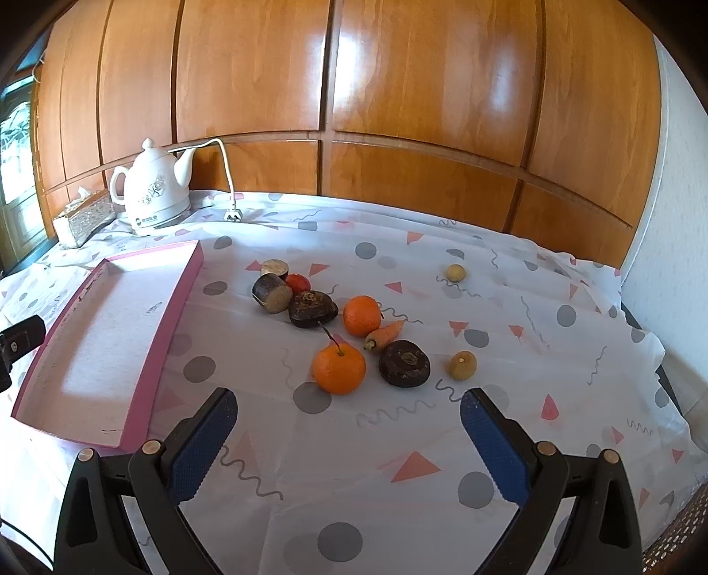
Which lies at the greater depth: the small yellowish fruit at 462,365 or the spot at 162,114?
The spot at 162,114, I'd say.
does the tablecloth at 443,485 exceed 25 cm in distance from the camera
no
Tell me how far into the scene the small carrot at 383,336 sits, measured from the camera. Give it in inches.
Roughly 9.1 in from the viewpoint.
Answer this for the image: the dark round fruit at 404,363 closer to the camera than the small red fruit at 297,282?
yes
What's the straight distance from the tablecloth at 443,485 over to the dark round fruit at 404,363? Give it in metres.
About 0.100 m, straight-line.
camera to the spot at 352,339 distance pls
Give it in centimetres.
It's roughly 24.9 cm from the lens.
